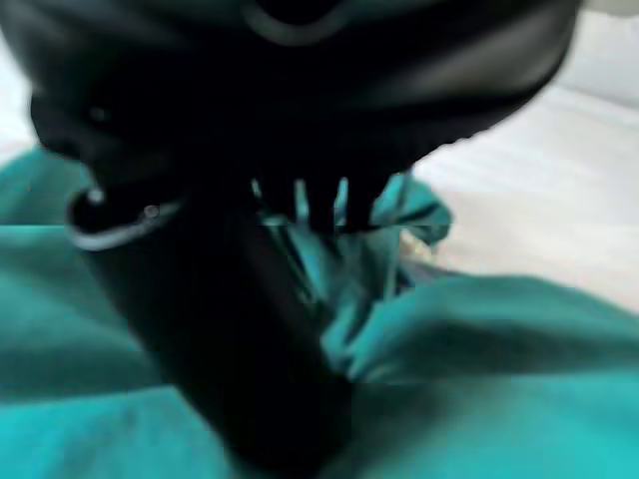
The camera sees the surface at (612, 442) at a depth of 6.9 cm.
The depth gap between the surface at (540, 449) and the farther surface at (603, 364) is 2.3 cm.
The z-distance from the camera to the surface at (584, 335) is 10.0 cm.
